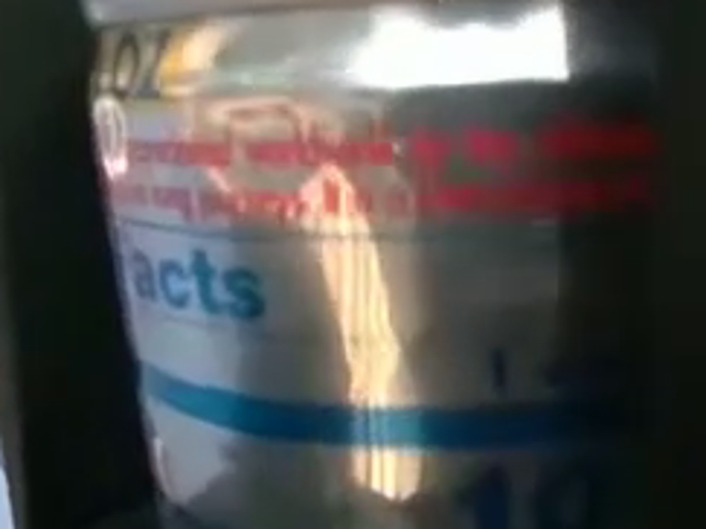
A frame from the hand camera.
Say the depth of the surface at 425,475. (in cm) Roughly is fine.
6 cm.
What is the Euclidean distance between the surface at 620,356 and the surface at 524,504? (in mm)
12 mm.
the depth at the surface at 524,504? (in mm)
60 mm.
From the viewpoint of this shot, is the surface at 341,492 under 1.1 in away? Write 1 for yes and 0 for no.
0
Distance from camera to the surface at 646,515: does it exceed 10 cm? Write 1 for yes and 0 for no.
0
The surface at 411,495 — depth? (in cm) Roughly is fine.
6 cm.
